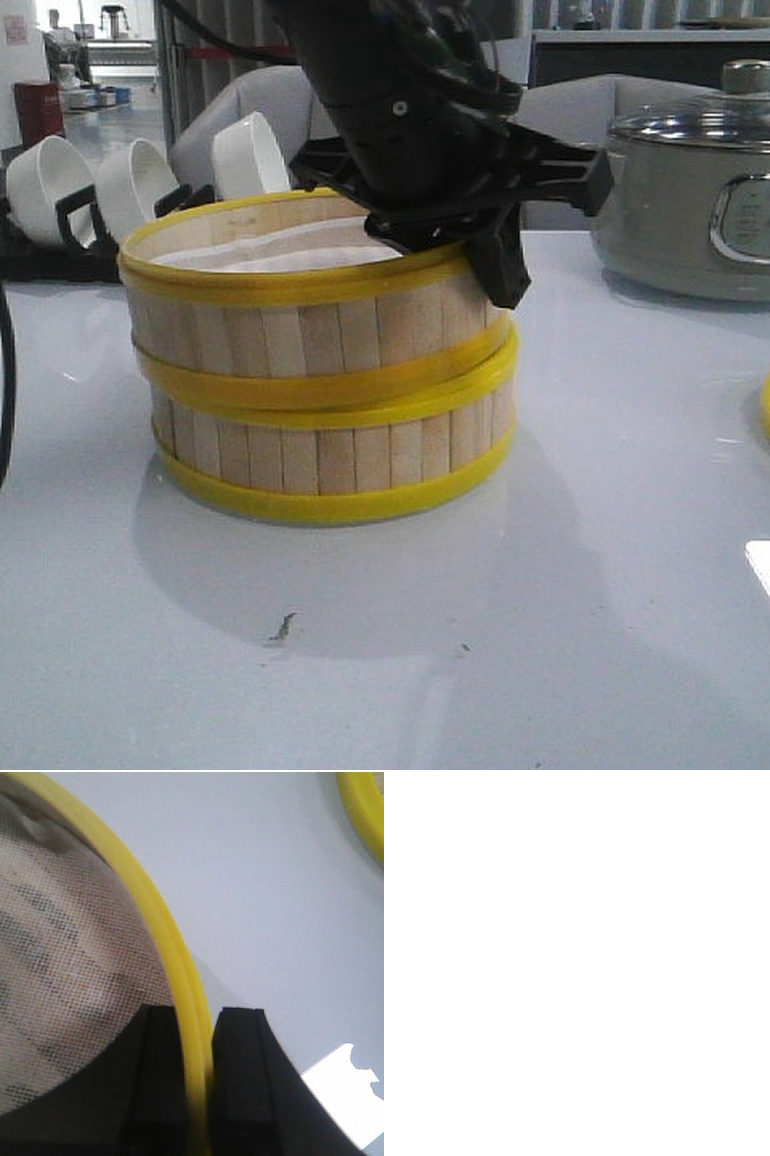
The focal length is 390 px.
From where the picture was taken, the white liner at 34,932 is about 16.1 centimetres away.
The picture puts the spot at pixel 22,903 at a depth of 16.2 centimetres.
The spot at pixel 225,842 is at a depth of 25.1 centimetres.
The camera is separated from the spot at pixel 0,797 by 15.1 centimetres.
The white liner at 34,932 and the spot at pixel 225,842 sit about 14.0 centimetres from each other.
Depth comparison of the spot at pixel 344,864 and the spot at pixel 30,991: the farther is the spot at pixel 344,864.
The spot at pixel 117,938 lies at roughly 15.8 centimetres from the camera.
